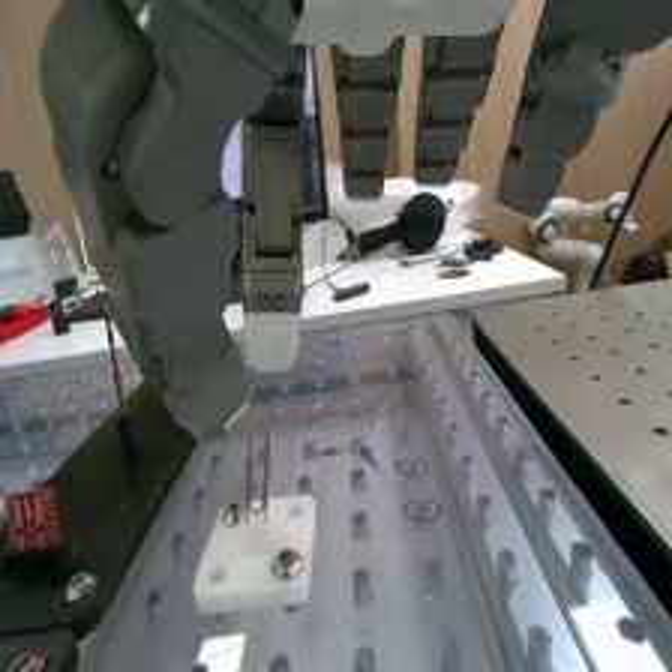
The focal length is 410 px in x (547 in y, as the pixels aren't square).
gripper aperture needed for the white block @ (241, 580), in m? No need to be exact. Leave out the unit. 0.04
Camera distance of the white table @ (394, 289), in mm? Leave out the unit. 708
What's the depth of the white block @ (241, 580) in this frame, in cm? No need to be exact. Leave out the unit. 14
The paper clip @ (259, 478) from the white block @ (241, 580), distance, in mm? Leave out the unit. 59
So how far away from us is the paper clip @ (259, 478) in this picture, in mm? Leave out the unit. 196
